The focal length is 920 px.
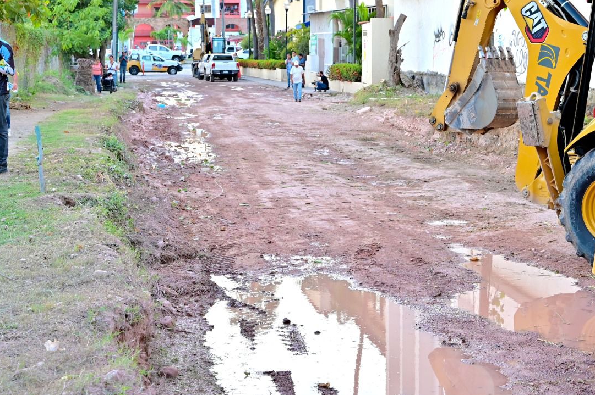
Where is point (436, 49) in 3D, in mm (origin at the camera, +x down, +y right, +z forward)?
(-4973, 4655, 30466)

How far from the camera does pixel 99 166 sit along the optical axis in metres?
13.3

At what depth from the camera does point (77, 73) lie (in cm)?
3539

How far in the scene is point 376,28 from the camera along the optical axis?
115 feet

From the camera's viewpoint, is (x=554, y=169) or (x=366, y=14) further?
(x=366, y=14)

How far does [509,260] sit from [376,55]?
2665 cm

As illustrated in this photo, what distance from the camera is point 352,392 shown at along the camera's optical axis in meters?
6.19

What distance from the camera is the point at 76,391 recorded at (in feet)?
16.2

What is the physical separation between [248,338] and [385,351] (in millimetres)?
1142

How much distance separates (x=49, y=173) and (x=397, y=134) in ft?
38.7

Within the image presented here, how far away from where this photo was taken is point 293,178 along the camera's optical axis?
15381mm

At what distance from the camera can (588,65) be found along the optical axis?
29.4 feet

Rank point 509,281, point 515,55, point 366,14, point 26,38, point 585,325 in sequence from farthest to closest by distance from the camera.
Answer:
1. point 366,14
2. point 26,38
3. point 515,55
4. point 509,281
5. point 585,325

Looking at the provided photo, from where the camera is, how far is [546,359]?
21.7 feet

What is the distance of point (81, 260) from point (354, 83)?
31264 millimetres

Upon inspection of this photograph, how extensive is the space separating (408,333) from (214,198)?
6757 mm

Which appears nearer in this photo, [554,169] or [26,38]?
[554,169]

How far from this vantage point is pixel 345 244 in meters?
10.5

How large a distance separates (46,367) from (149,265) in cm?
387

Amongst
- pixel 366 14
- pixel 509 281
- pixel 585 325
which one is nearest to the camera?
pixel 585 325

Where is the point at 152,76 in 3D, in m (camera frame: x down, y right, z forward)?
(-8.54, -10.13, 65.07)

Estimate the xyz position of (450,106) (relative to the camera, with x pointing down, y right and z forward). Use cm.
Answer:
(-116, 196, 1166)

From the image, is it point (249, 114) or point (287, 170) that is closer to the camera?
point (287, 170)
